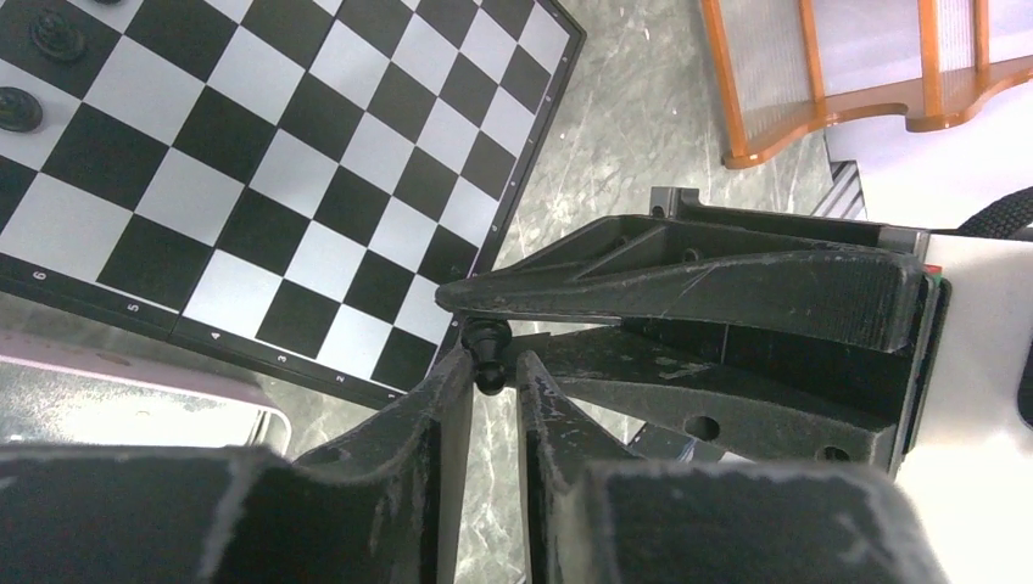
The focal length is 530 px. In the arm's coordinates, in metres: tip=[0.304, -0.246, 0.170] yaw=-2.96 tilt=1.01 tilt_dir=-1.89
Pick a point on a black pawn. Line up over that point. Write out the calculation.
Black pawn: at (59, 39)
Going straight down, the gripper lands at: (488, 355)
Offset right in the picture ~ -0.101 m
Offset up in the picture ~ 0.109 m
Picture right, in the arm's axes = (cos(yaw), sin(yaw)) = (cos(-2.96), sin(-2.96)) = (-0.984, -0.181)
Picture up, in the arm's axes = (-sin(yaw), cos(yaw)) = (0.181, -0.984)
Move = offset right * picture right + offset up * picture up = -0.101 * (-0.984, -0.181) + 0.109 * (0.181, -0.984) = (0.119, -0.089) m
Target = tip + move = (0.304, -0.246) + (0.119, -0.089) = (0.423, -0.335) m
Length of the move = sqrt(0.119**2 + (-0.089)**2) = 0.149 m
Lined up already (within 0.02 m)? 0.149 >= 0.02, so no
